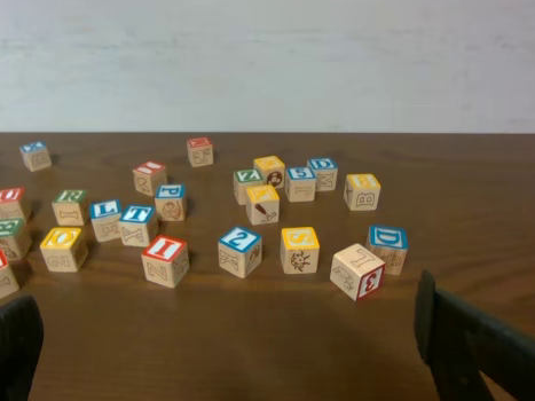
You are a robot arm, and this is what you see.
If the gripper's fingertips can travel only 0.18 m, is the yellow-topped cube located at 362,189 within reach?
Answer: No.
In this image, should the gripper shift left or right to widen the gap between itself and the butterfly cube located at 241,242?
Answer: Left.
